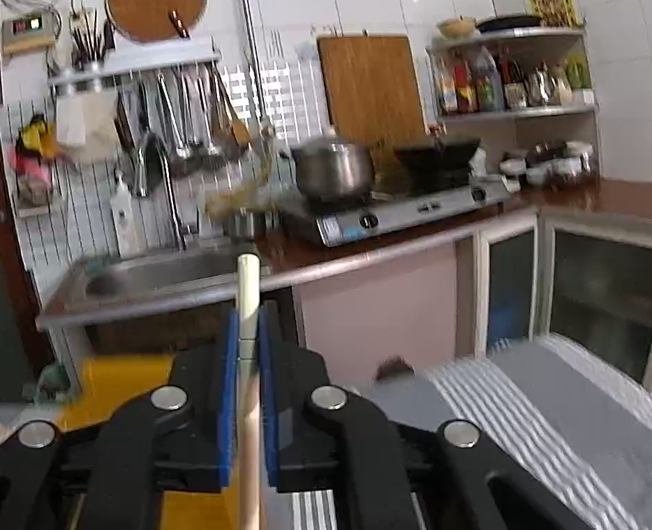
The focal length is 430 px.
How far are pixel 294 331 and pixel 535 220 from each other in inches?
35.16

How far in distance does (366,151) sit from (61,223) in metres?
1.042

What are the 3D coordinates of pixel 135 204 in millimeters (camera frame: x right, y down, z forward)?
(-623, -189, 1303)

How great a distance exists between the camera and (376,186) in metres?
1.463

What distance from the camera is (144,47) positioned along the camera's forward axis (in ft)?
3.980

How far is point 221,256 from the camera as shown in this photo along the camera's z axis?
4.046 feet

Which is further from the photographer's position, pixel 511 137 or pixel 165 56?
pixel 511 137

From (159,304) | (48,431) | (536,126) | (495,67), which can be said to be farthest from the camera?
(536,126)

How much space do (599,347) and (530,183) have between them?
2.466 feet

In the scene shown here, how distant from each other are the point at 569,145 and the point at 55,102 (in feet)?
6.475

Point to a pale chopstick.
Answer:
(249, 498)

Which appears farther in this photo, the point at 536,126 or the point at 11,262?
the point at 536,126

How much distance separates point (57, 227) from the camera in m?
1.263

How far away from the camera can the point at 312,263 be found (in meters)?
1.063

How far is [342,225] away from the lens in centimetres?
112.5

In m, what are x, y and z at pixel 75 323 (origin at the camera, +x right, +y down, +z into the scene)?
(-0.542, 0.146, 0.828)

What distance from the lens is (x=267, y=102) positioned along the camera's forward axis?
1443 millimetres

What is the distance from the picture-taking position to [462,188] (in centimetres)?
130.7
